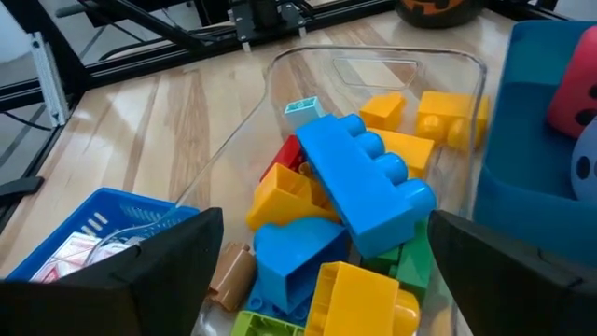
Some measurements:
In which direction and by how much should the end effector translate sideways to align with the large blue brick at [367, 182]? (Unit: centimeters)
Right by 3.6 cm
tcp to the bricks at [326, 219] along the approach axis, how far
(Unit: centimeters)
10.2 cm
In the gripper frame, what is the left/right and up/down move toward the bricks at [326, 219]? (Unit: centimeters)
Right by 1.0 cm; down by 5.7 cm
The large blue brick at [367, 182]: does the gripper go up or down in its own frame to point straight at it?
Down
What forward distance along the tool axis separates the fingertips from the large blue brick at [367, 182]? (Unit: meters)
0.093 m
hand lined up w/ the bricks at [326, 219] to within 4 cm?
No
